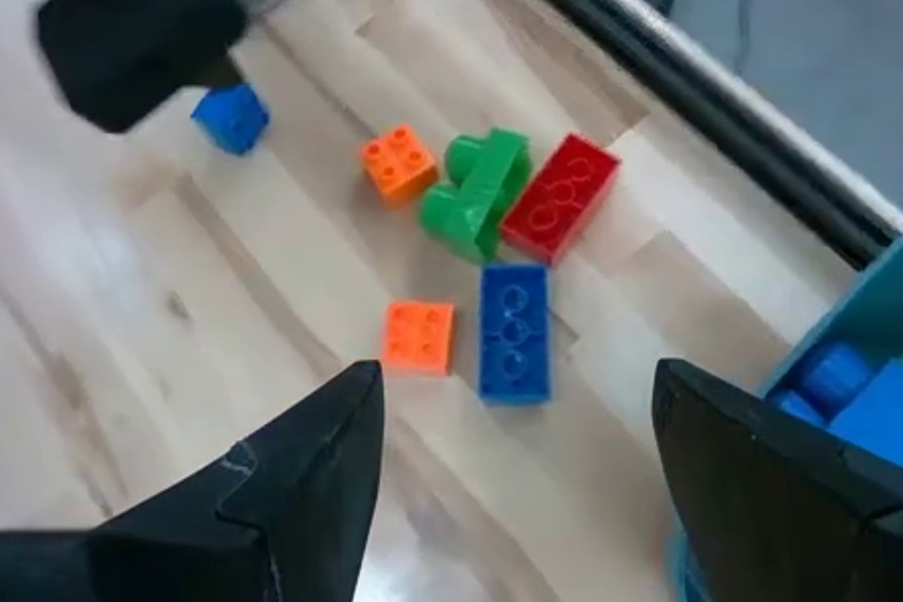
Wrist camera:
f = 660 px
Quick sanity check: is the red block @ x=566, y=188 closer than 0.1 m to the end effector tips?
nope
